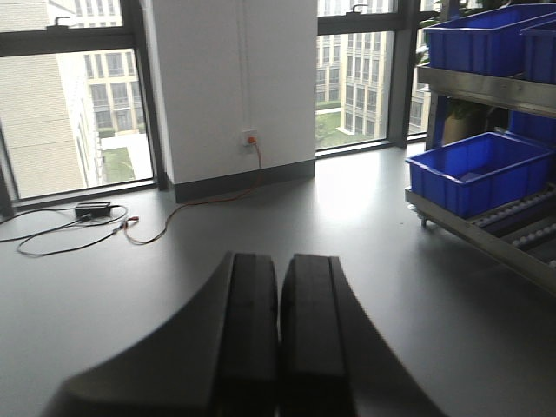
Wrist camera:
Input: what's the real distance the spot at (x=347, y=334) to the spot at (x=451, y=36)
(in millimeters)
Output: Estimated: 1811 mm.
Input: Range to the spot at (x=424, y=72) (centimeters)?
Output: It's about 181.5 cm away.
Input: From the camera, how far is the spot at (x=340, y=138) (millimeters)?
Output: About 3119 mm from the camera.
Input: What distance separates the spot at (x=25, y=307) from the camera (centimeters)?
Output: About 166.4 cm from the camera.
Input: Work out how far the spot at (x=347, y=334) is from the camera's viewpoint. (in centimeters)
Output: 8.0 cm.
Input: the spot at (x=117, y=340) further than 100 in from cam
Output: no
